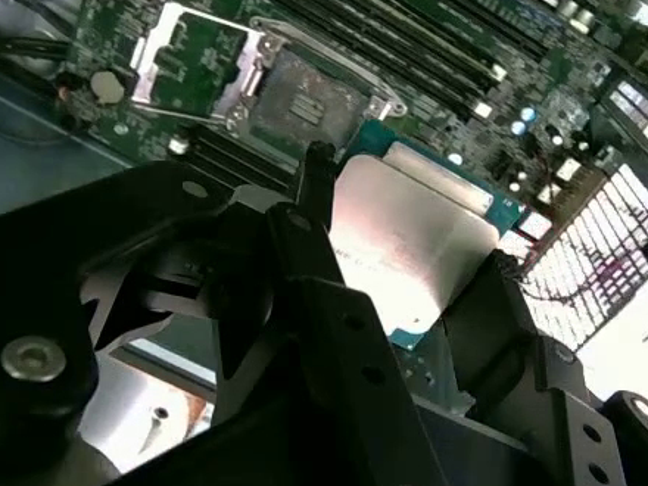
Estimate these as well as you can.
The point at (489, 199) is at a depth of 14 cm.
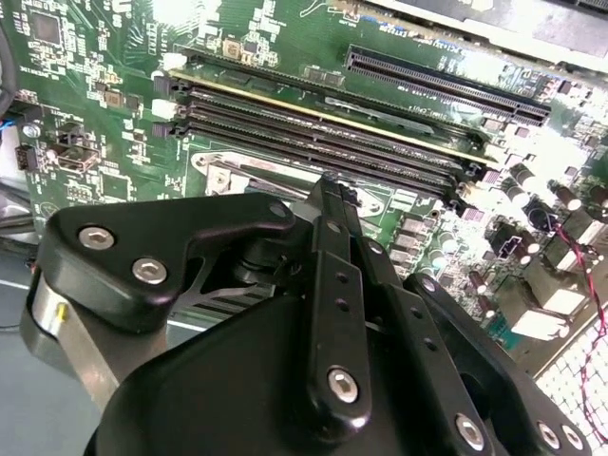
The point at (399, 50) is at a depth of 16 cm.
